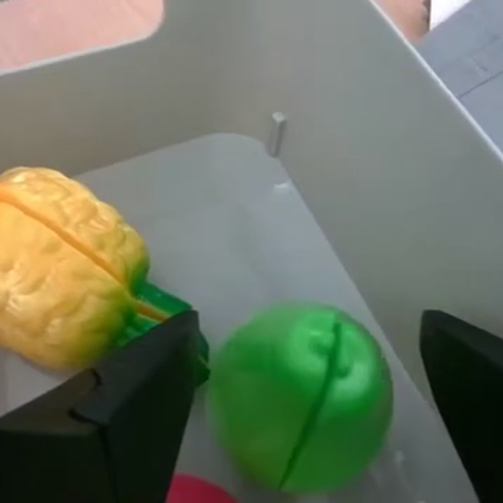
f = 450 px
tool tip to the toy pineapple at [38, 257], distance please Approx. 68 mm.
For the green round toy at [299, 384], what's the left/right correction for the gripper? Left by 5 mm.
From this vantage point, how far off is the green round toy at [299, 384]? Approx. 88 mm.
